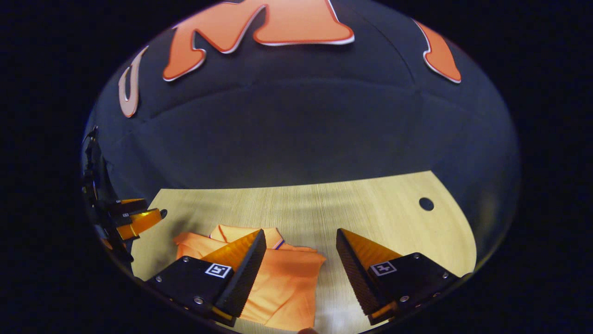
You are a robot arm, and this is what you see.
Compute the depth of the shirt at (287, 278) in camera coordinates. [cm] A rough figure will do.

19

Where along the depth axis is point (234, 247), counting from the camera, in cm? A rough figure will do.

10

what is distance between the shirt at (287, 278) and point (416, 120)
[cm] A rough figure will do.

42

